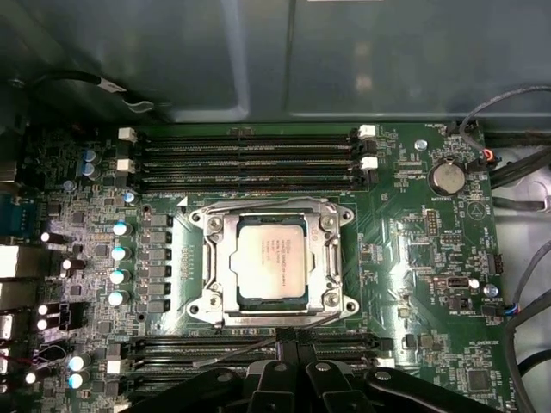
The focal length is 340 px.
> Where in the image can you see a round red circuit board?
round red circuit board not visible
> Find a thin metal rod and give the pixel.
(241, 351)
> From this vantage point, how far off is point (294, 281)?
200 mm
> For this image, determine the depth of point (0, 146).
189 mm
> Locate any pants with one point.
not found
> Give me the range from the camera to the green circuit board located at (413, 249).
212 mm
